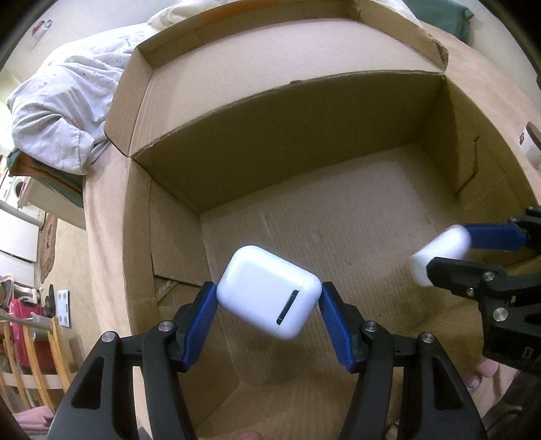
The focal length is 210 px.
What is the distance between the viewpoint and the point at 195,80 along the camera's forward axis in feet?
0.43

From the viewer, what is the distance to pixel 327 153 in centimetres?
17.6

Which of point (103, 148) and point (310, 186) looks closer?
point (310, 186)

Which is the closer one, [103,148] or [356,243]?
[356,243]

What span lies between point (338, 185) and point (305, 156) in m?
0.04

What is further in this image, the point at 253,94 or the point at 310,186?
the point at 310,186

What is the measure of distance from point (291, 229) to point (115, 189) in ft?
0.94

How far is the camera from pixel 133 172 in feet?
0.38

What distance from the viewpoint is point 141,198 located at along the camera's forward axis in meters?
0.12

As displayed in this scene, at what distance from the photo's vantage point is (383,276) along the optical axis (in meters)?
0.15

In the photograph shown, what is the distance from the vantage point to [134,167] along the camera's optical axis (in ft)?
0.39

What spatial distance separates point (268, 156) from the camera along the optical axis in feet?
0.53

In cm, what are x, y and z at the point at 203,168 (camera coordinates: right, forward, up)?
(-5.0, 15.0, 4.8)

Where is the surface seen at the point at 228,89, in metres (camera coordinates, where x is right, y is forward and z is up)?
(-0.027, 0.115, 0.094)

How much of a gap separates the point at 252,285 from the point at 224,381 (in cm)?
9.6

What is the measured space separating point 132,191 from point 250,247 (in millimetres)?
84

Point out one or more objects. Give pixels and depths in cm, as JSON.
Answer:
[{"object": "glossy white earbud case", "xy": [269, 291], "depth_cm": 10.2}]

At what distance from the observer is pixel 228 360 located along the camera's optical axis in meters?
0.15
